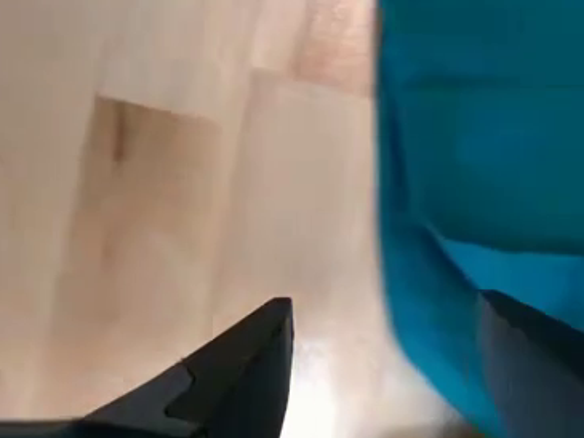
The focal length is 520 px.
Please report the distance between the lens and pixel (474, 87).
Answer: Approx. 18.9 centimeters
Depth to pixel (316, 419), please.
Answer: Approx. 17.4 centimeters
What distance is pixel (316, 352) from the camera at?
Answer: Approx. 17.4 centimeters
What distance separates pixel (508, 267) from the camera?
Answer: Approx. 19.1 centimeters
Pixel (316, 352) is how far from pixel (474, 87)?
Answer: Approx. 11.3 centimeters
